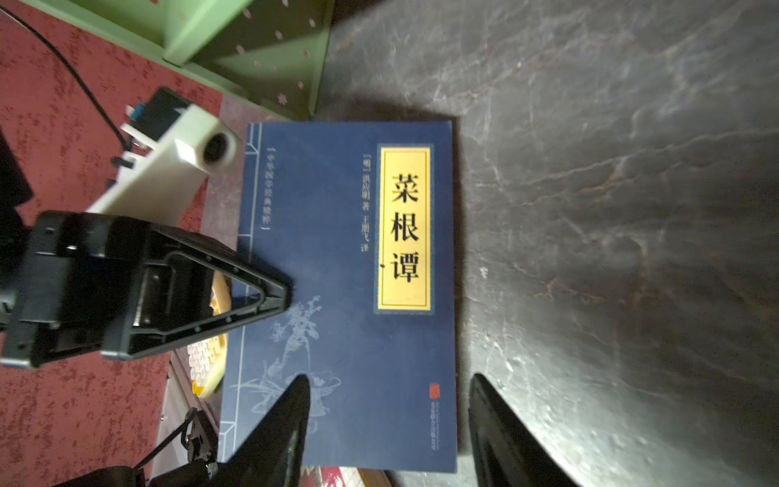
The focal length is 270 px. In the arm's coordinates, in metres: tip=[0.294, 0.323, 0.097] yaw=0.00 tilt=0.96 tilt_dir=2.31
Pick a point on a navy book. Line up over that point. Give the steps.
Navy book: at (347, 200)
Spot straight below the gripper: (481, 354)
Error right in the picture ≈ -0.054 m
Error up in the picture ≈ 0.083 m
Picture right, in the arm's axes = (cos(yaw), sin(yaw)) = (cos(0.00), sin(0.00)) = (1.000, 0.000)
Picture up, in the arm's axes = (-sin(yaw), cos(yaw)) = (0.000, 1.000)
Move = error right × picture right + error up × picture up = -0.054 × (1.000, 0.000) + 0.083 × (0.000, 1.000) = (-0.054, 0.083) m
Target = tip + move = (0.294, 0.323) + (-0.054, 0.083) = (0.240, 0.406) m
Distance to move = √((-0.054)² + 0.083²) = 0.099 m
Lined up to begin with (within 0.02 m)? 0.099 ≥ 0.02, so no
